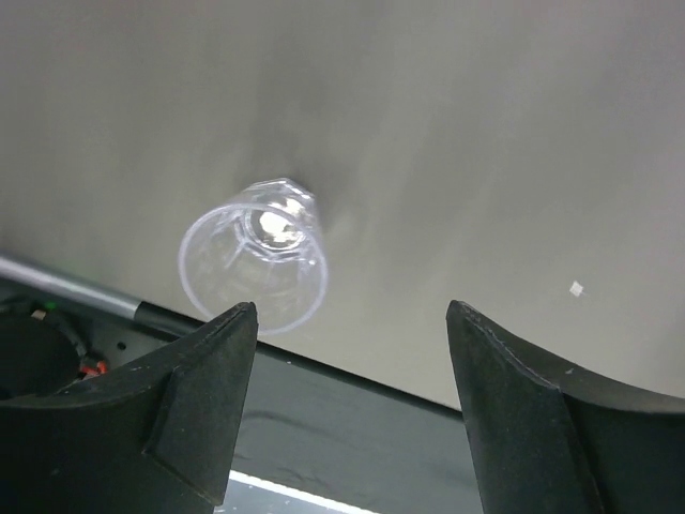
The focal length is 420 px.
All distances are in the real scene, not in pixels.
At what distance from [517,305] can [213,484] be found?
0.218 m

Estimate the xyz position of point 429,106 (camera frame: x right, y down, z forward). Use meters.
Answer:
(0.042, -0.078, 0.217)

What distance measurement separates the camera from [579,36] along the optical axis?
7.93 inches

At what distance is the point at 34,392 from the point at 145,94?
175mm

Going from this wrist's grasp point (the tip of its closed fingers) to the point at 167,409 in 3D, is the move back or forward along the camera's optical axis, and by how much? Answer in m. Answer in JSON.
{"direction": "back", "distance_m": 0.070}

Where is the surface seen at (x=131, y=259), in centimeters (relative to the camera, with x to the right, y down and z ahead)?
(-13.5, 0.1, 25.8)

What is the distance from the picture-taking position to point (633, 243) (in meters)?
0.247

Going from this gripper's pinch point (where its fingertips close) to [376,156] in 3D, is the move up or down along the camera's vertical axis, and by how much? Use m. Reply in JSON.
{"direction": "up", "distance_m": 0.074}

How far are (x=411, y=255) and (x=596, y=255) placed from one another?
0.368 feet

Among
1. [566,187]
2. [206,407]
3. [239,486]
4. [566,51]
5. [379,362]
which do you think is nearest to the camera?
[206,407]

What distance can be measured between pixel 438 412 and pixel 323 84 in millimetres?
236

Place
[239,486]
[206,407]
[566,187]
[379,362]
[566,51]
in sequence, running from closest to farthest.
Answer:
[206,407], [566,51], [566,187], [379,362], [239,486]

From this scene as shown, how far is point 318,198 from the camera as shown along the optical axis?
9.42 inches

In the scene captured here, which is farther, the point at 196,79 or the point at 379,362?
the point at 379,362

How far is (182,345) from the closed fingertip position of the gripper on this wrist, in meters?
0.063

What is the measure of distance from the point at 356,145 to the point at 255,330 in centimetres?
12.2

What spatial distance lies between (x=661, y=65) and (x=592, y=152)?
4.9 cm

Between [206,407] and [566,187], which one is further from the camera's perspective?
[566,187]

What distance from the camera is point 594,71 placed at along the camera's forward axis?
208 mm

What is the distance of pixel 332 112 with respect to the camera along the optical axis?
219 millimetres

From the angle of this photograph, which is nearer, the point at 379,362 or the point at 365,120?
the point at 365,120

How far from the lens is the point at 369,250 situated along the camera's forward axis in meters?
0.252

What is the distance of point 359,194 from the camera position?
0.778ft

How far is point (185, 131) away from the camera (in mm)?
224

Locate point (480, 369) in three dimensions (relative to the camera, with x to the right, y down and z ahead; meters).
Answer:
(0.035, 0.029, 0.110)

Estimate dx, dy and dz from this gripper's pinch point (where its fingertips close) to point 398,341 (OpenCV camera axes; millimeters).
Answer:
(33, 37, 131)

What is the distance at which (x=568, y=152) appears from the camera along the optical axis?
0.225 meters
